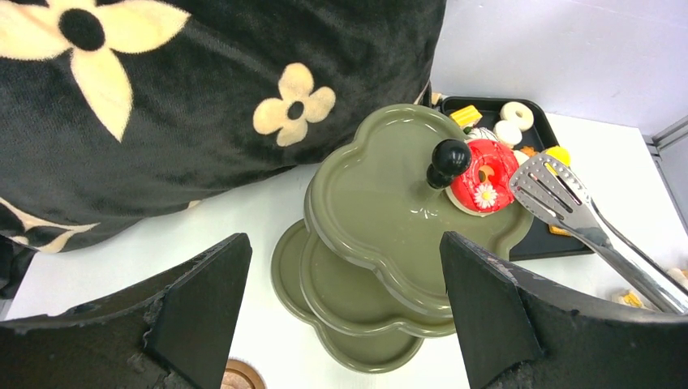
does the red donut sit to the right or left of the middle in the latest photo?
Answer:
right
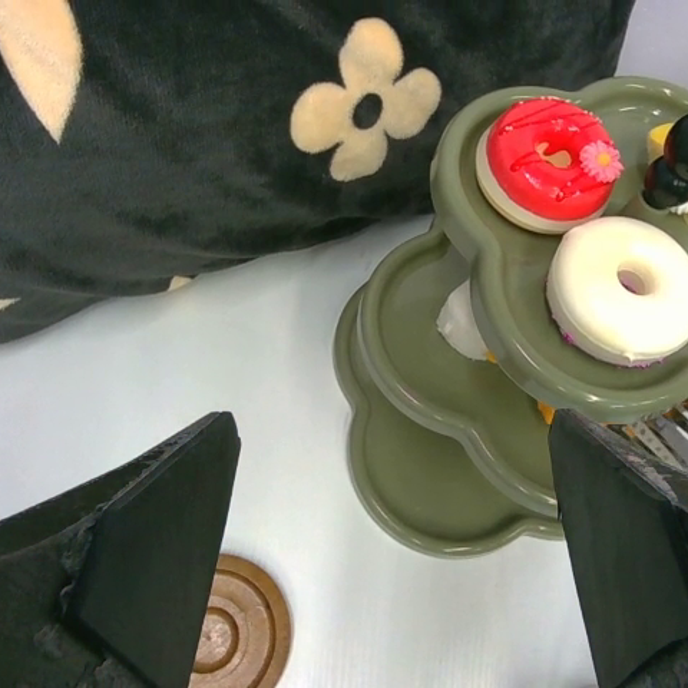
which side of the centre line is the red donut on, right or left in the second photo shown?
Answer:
right
